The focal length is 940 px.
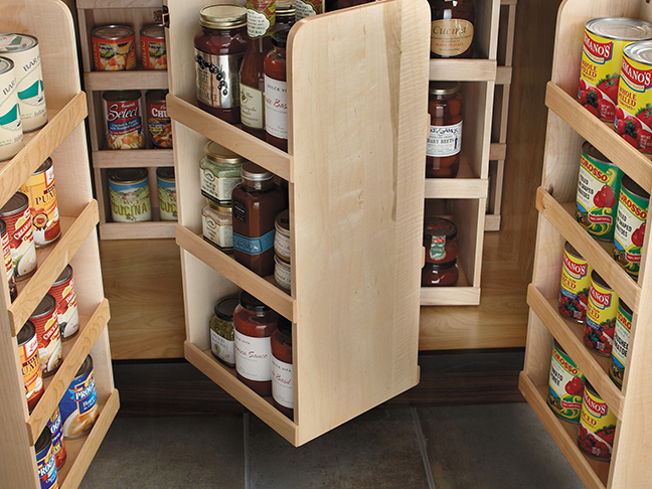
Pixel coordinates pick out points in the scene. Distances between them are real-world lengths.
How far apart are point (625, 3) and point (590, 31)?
13 centimetres

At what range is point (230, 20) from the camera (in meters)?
1.46

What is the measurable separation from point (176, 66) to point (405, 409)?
888 millimetres

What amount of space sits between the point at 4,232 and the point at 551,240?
918 millimetres

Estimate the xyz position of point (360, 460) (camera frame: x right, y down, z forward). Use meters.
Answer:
(0.07, 0.43, 1.88)

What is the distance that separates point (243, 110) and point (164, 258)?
1.98ft

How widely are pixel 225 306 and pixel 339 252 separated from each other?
0.36 meters

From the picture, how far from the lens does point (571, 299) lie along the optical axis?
63.6 inches

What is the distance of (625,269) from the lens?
1400 millimetres

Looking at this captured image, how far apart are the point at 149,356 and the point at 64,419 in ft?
0.92

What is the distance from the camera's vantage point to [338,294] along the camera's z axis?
158cm

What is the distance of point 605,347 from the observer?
1.53 m

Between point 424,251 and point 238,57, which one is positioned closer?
point 238,57

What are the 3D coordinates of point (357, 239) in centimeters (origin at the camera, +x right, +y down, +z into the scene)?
(5, -1, 156)

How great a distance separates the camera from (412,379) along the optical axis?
1.81m

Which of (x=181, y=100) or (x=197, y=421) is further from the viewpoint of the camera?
(x=197, y=421)

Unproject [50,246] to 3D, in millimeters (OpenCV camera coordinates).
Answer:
(-435, 2, 1499)

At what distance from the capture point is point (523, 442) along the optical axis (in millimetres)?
1920

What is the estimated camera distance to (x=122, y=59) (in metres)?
1.81

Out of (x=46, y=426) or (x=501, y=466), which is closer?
(x=46, y=426)

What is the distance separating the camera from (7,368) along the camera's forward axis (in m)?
1.34
